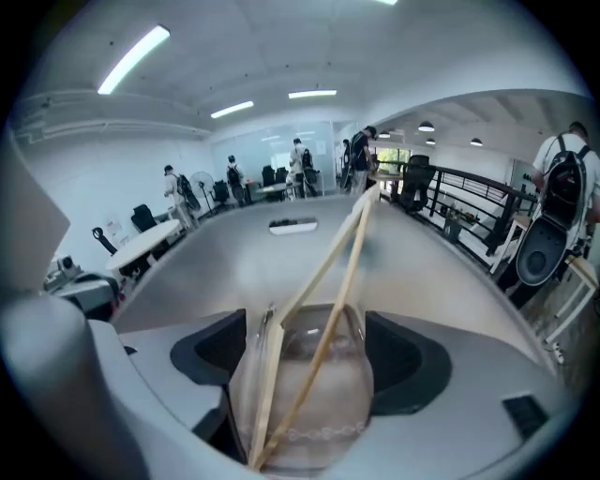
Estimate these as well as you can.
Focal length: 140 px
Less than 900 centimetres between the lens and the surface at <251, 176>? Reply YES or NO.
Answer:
YES
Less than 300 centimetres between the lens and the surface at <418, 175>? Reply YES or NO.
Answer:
YES
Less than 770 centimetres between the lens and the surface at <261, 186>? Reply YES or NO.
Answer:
YES
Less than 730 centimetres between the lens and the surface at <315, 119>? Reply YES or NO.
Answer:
YES
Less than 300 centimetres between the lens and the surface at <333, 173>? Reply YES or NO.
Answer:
NO
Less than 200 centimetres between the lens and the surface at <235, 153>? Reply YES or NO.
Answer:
NO
